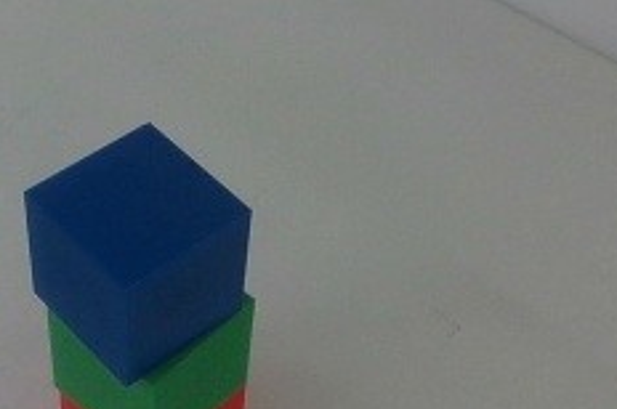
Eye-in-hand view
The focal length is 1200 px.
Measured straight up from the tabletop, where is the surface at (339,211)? about 0.00 metres
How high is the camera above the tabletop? about 0.44 metres
